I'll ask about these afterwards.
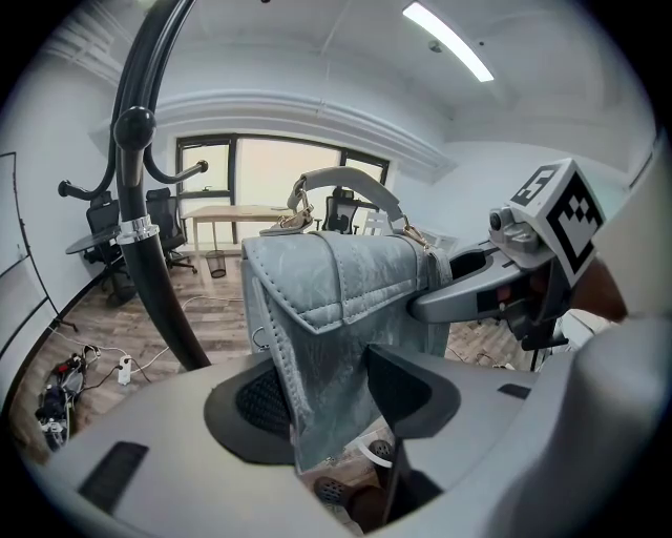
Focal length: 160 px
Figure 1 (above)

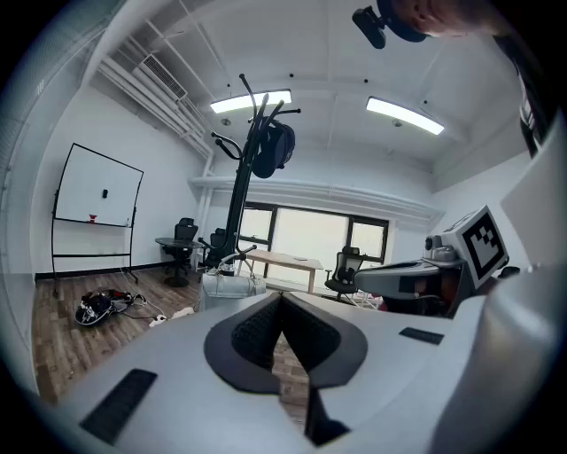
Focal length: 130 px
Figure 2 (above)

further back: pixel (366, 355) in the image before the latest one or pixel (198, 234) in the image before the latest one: Pixel (198, 234) in the image before the latest one
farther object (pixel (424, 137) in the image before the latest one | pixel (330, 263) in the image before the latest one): Pixel (424, 137) in the image before the latest one
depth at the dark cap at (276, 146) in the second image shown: 38 cm
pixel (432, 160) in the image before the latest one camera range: 228 cm
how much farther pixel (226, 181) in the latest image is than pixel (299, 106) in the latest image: 66 cm
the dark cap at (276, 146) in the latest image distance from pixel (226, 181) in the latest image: 257 cm
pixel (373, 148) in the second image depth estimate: 245 cm
